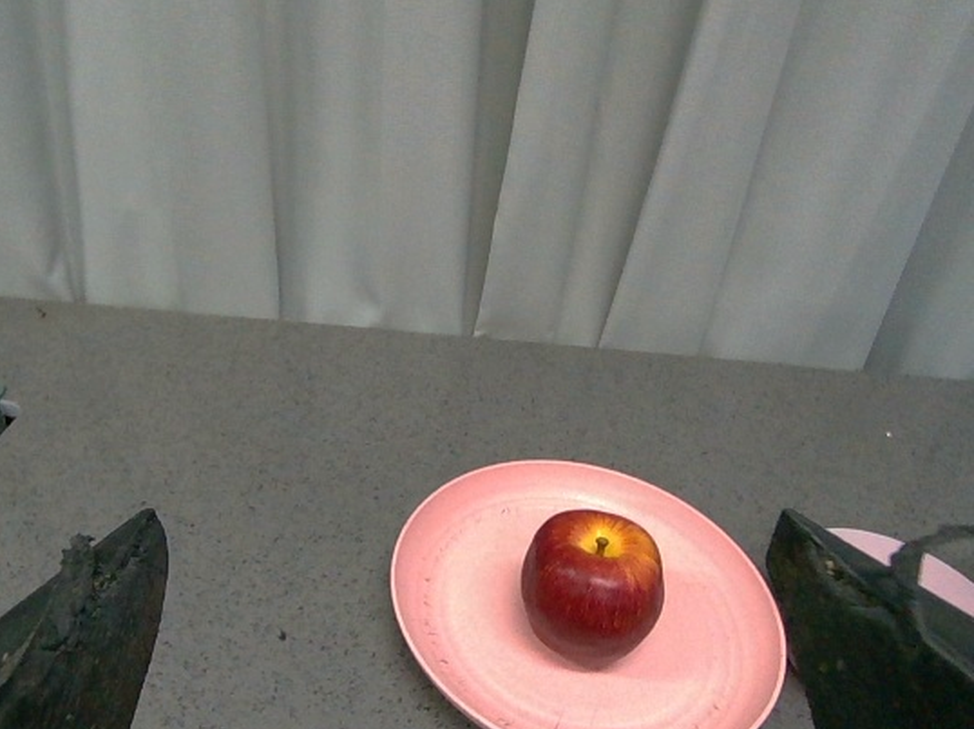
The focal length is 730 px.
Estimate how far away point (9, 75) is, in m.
0.646
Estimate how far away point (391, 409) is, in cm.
62.8
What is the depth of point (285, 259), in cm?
72.1
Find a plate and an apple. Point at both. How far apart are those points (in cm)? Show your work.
Plate: pixel (694, 690), depth ≈ 40.0 cm
Apple: pixel (594, 570), depth ≈ 37.6 cm
Difference across the image ≈ 9.6 cm
Depth difference = 40.0 − 37.6 = 2.4 cm
Straight-line distance = √(difference across the image² + depth difference²) = √(9.6² + 2.4²) = 9.9 cm
